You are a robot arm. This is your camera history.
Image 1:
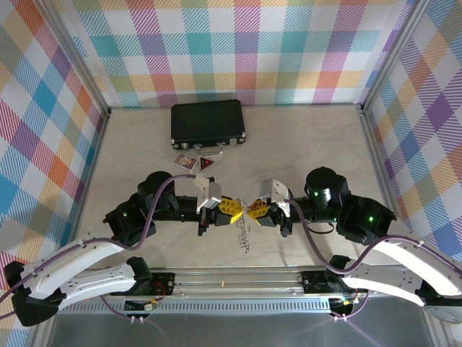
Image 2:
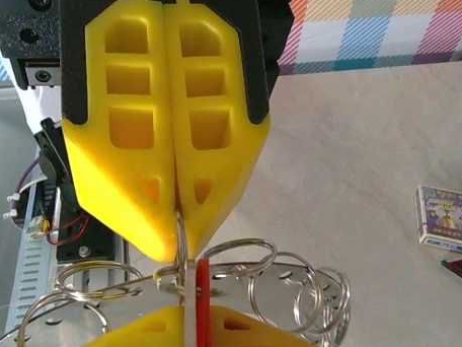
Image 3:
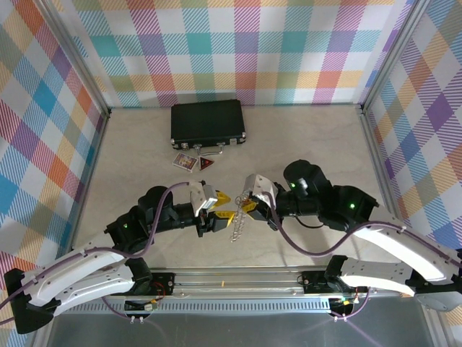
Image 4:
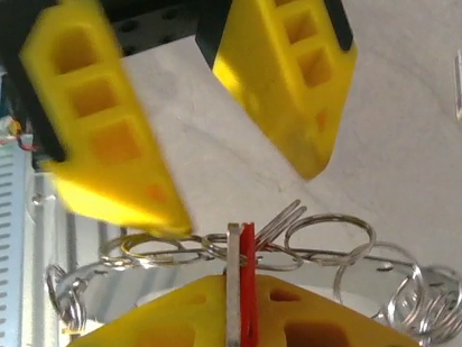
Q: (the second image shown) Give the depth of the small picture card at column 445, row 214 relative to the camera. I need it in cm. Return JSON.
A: {"value_cm": 53.4}
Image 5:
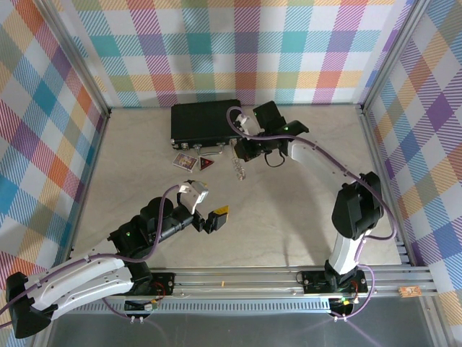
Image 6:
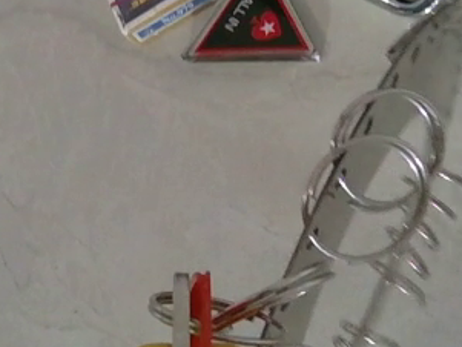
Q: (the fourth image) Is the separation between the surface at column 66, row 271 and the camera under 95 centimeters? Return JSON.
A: {"value": true}
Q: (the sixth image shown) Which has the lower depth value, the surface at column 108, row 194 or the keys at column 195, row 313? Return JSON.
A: {"value": "keys at column 195, row 313"}
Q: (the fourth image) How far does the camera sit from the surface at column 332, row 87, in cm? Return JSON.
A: {"value_cm": 12.4}
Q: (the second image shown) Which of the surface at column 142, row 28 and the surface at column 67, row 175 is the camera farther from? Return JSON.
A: {"value": "surface at column 67, row 175"}
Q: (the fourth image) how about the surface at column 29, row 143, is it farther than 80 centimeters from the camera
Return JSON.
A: {"value": false}
